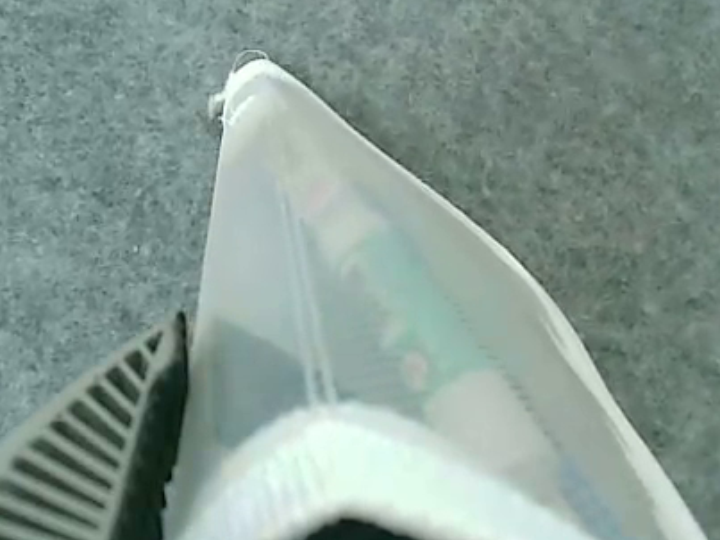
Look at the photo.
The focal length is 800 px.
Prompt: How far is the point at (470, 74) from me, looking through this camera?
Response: ~28.3 cm

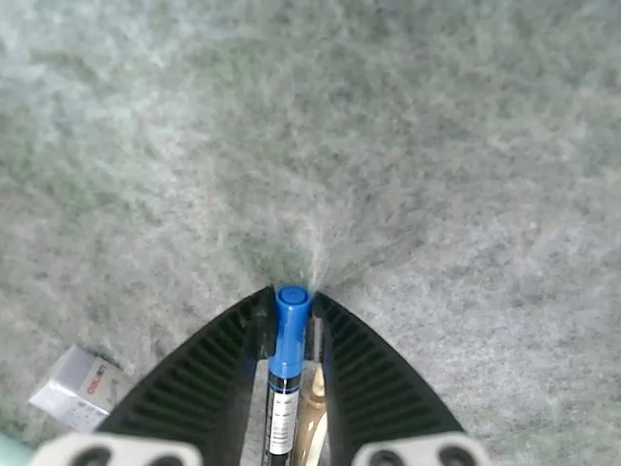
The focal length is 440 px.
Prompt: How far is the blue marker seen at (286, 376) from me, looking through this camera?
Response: ~12.6 cm

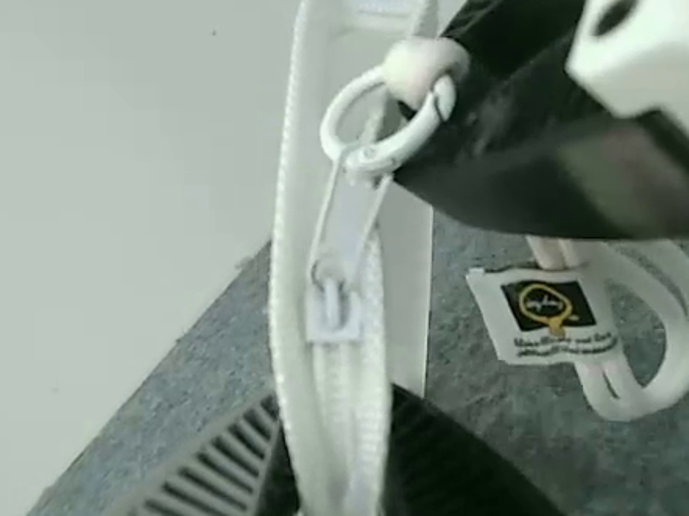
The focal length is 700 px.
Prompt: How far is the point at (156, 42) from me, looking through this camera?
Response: ~43.8 cm

